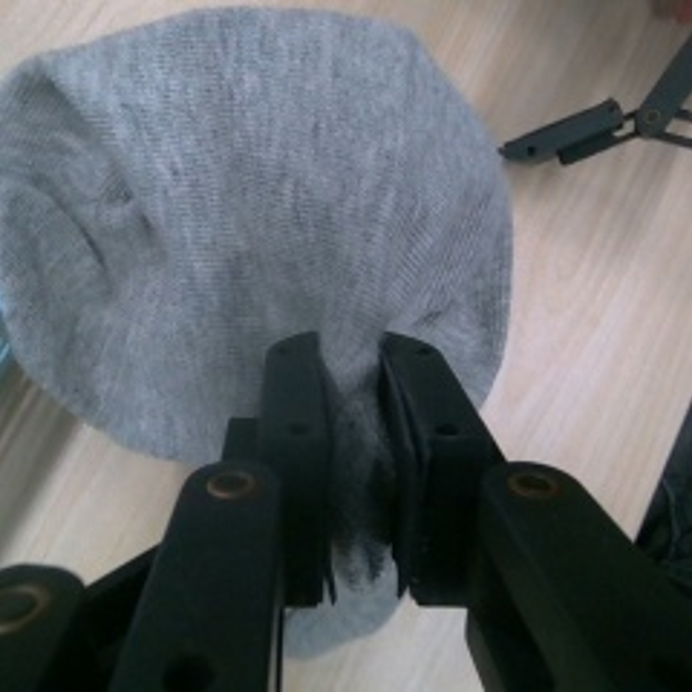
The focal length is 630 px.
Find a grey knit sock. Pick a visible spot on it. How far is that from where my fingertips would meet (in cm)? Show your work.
Where the fingertips would meet: pixel (341, 387), depth ≈ 11.4 cm
Grey knit sock: pixel (240, 180), depth ≈ 11.4 cm
Ahead = object depth − fingertip depth = 11.4 − 11.4 = 0.0 cm
Right of the fingertips ≈ -1.8 cm
Down from the fingertips ≈ -3.8 cm
Distance = √(ahead² + right² + down²) = √(0.0² + (-1.8)² + (-3.8)²) = 4.2 cm
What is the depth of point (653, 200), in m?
0.247
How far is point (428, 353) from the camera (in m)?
0.106
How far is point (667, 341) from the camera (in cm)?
24.4
